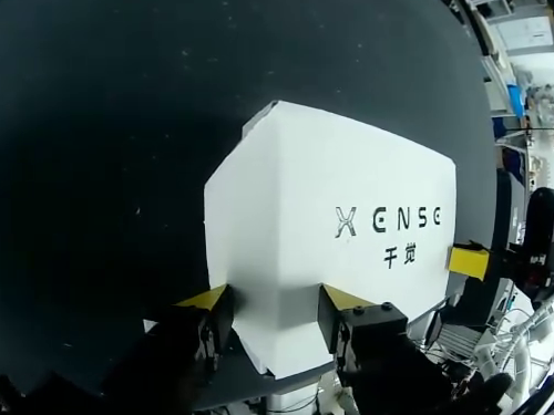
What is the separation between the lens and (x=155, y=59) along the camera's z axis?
0.10 meters

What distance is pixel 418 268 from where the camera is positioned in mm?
160

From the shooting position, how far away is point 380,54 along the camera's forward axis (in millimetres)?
182

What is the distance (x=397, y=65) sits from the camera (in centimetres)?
19.4

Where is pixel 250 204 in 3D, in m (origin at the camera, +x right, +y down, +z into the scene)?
(-0.012, -0.002, 0.108)

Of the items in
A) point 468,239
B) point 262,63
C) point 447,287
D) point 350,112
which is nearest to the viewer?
point 262,63

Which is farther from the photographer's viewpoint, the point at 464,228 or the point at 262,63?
the point at 464,228

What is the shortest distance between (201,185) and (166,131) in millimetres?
37

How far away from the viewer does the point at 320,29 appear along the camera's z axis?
0.494 feet

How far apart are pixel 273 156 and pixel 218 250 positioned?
5.8cm

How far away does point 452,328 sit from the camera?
1.24m

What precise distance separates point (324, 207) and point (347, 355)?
69mm

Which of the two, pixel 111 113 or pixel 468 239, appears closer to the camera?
pixel 111 113

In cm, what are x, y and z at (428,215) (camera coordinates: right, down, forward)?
(12.2, 0.6, 16.0)

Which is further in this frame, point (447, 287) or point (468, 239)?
point (468, 239)

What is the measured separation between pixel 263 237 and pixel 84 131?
0.12 meters

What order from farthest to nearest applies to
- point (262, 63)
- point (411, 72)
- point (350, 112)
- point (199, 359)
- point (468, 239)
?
point (468, 239)
point (411, 72)
point (350, 112)
point (262, 63)
point (199, 359)

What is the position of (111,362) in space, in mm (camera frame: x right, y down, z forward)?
(-113, 106, 102)

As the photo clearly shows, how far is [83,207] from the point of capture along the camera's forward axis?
0.314ft

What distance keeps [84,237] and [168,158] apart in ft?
0.22

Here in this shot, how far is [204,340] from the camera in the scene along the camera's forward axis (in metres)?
0.07

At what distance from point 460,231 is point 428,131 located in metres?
0.18

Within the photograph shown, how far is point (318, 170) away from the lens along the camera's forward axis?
0.360ft
